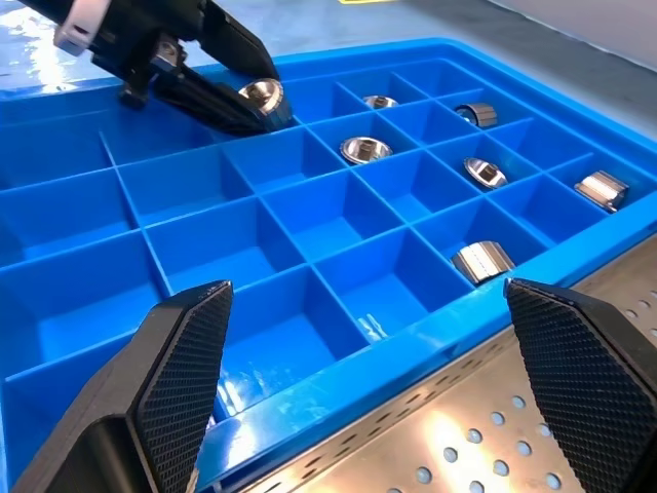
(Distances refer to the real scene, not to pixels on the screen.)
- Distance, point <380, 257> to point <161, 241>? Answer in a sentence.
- From point <380, 257> to point <161, 241> it is 10.4cm.
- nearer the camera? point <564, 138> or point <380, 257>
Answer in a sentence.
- Point <564, 138> and point <380, 257> differ in depth, and the closer of them is point <380, 257>.
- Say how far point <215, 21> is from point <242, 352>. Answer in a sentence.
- In the real scene, point <215, 21> and point <242, 352> are separated by 18.4cm, point to point.
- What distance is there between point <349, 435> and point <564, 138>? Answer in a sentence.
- Point <564, 138> lies at a distance from point <349, 435> of about 24.8cm.
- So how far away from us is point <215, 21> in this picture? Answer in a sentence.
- In this image, the depth of point <215, 21> is roughly 22.7cm.
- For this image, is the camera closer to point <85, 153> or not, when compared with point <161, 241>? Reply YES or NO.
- NO
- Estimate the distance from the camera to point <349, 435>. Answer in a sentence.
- In this image, the depth of point <349, 435> is roughly 13.3cm.
